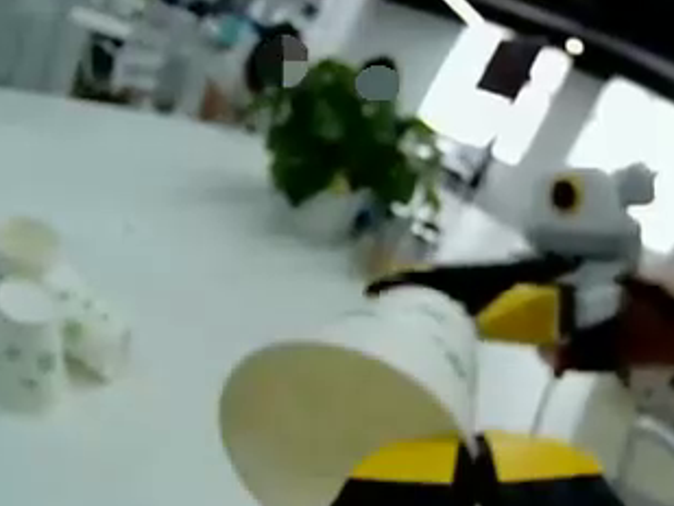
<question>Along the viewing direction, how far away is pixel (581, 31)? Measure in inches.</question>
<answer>152.3 in.</answer>
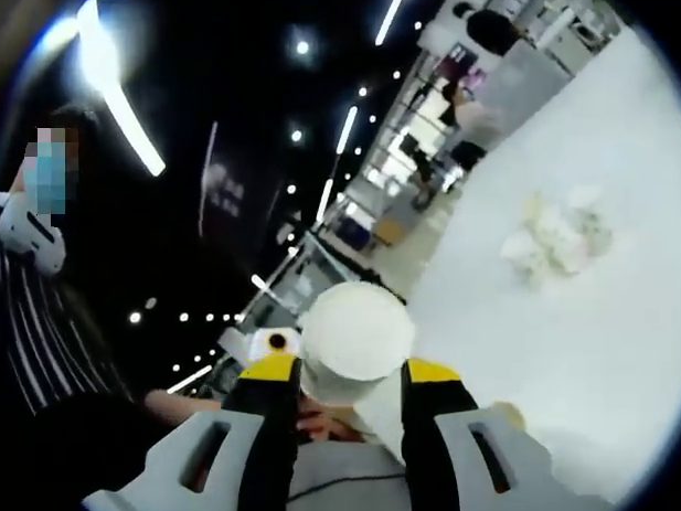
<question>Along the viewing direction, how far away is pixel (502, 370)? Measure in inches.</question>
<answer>9.2 in.</answer>
